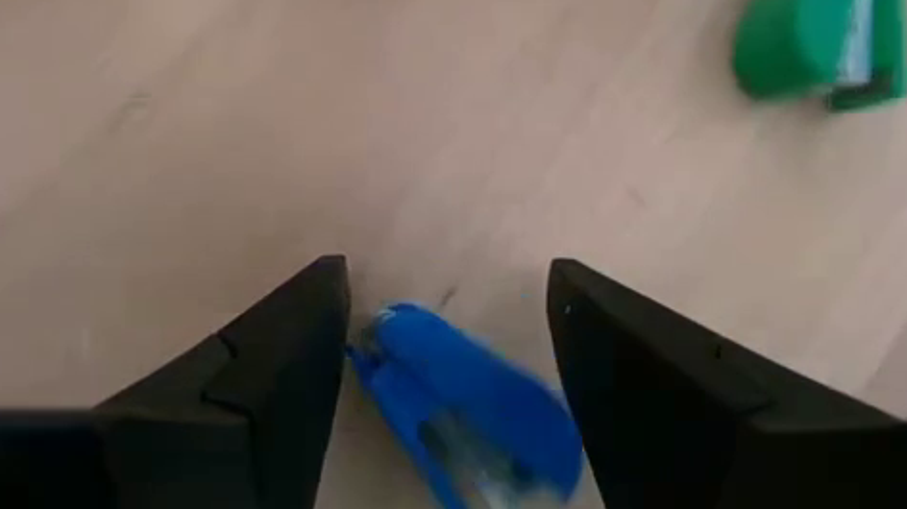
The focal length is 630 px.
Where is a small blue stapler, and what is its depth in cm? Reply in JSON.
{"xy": [481, 423], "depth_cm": 10.0}
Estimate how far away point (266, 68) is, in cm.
11.2
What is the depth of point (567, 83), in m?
0.121
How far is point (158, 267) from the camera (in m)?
0.105
